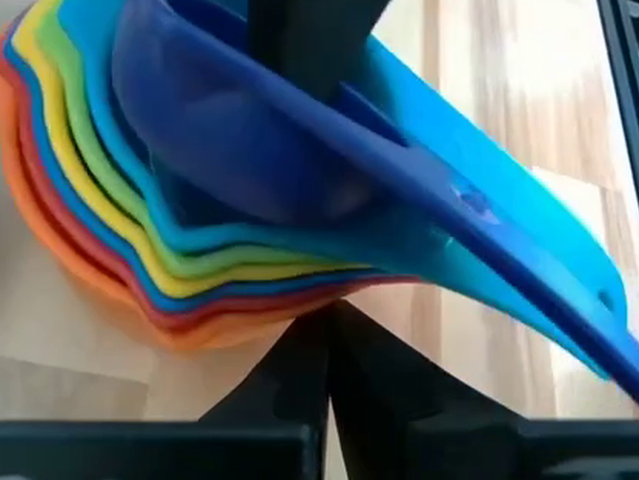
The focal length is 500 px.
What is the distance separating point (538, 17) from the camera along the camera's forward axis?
284mm

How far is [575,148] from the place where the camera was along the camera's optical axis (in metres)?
0.247

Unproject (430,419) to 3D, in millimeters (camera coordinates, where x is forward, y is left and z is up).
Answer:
(60, -13, -21)

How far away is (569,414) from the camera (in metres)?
0.183

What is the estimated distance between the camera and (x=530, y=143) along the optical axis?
0.776 feet

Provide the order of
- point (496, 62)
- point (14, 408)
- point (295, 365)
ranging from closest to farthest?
point (295, 365), point (14, 408), point (496, 62)

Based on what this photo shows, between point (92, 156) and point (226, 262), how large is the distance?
0.036 meters

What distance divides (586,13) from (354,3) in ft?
0.876

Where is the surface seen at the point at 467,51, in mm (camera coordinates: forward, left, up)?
(249, -72, 92)

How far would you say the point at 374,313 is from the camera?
0.563 ft

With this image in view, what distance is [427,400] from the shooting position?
6.4cm

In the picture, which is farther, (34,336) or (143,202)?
(34,336)

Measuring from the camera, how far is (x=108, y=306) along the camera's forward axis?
0.138 m

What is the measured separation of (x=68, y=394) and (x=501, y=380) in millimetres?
140

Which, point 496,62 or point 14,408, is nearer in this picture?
point 14,408

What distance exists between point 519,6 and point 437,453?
0.963 feet

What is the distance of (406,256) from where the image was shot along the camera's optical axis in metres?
0.095

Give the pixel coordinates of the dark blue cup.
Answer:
[243,125]
